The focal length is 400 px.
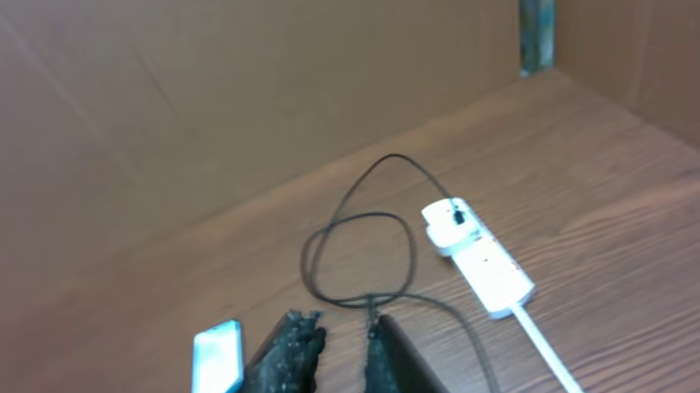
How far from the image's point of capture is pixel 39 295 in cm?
86.7

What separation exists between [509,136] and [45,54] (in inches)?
30.91

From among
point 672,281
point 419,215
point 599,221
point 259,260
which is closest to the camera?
point 672,281

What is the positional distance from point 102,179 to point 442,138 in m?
0.660

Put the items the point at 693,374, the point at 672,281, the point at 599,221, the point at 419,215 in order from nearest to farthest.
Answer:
the point at 693,374
the point at 672,281
the point at 599,221
the point at 419,215

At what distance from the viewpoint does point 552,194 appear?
2.047ft

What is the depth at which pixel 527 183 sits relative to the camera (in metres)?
0.653

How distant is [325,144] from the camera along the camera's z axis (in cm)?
83.8

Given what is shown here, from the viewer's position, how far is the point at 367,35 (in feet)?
2.366

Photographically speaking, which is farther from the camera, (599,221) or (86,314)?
(86,314)

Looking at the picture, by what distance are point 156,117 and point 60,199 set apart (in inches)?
10.21

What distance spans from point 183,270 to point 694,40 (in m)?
0.894

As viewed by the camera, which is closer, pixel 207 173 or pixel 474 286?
pixel 474 286

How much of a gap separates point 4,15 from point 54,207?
35.4 centimetres

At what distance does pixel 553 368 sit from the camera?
1.511ft

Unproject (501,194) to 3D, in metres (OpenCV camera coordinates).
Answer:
(0.246, -0.003, 0.656)

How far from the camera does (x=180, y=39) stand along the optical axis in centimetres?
64.7

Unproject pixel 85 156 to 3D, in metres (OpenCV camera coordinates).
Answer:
(-0.484, -0.074, 0.725)

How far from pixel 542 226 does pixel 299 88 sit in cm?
47.7

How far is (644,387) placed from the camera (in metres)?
0.424

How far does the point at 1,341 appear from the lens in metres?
0.801

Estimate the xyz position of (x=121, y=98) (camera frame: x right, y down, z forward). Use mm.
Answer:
(-393, -168, 681)
